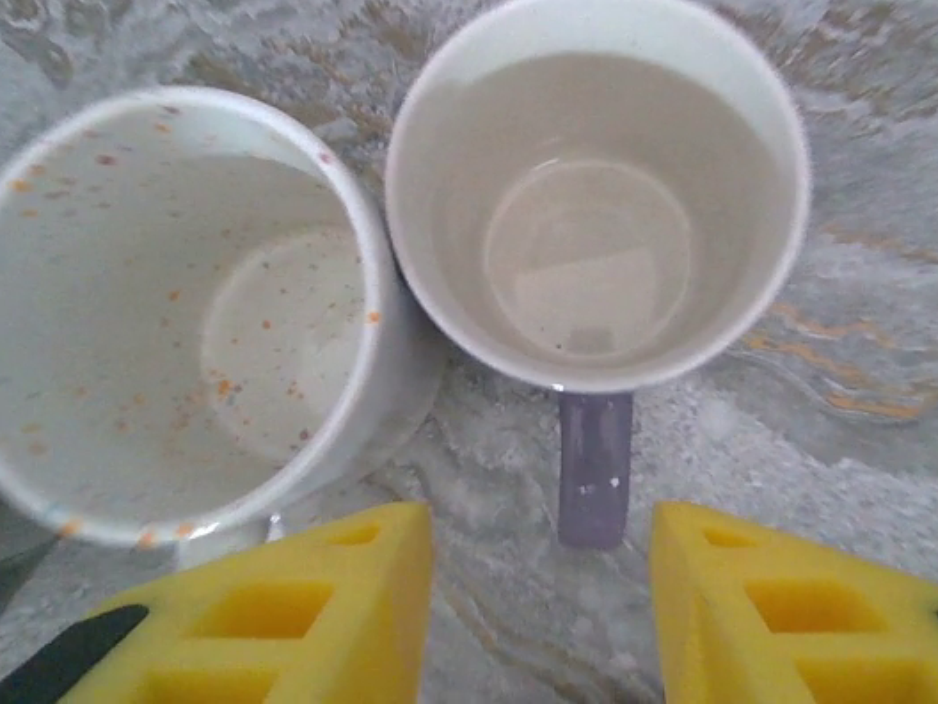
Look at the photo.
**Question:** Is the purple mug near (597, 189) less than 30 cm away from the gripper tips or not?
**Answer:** Yes.

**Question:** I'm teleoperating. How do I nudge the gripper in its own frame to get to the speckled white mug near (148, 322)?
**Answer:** 10.8 cm left, 2.2 cm down and 9.8 cm forward.

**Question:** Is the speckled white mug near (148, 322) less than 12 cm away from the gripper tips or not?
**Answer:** No.

